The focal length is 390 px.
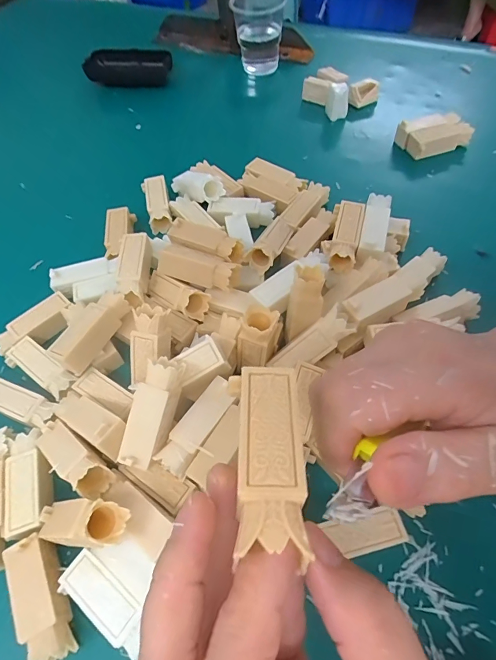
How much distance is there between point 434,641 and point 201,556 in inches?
6.64

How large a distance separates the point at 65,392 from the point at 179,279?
4.45 inches

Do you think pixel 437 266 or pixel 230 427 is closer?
pixel 230 427

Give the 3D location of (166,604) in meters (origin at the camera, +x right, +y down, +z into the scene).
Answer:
(-0.021, 0.071, 0.099)

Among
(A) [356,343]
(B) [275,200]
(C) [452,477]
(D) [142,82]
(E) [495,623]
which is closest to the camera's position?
(C) [452,477]

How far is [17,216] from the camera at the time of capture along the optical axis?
0.39m

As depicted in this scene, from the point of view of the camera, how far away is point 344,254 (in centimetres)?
28.7

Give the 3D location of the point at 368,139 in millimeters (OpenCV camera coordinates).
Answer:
(129, -202, 407)

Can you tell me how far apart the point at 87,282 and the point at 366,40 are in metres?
0.49

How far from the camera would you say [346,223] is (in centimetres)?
30.0

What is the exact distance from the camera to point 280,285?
273 millimetres

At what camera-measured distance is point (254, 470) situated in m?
0.11

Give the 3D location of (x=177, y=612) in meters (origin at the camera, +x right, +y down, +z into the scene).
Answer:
(-0.018, 0.072, 0.098)

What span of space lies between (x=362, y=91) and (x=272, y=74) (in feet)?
0.43

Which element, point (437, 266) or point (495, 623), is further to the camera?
point (437, 266)

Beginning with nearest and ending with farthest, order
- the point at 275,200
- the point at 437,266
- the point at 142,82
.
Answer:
the point at 437,266, the point at 275,200, the point at 142,82

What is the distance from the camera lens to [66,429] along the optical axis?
0.24 m

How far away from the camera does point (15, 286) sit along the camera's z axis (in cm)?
34.8

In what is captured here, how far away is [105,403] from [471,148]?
0.43 m

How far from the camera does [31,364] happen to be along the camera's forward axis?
0.918ft

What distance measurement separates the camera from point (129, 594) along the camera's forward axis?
199 mm

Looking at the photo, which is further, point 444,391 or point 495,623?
point 495,623

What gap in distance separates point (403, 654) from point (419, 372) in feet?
0.25
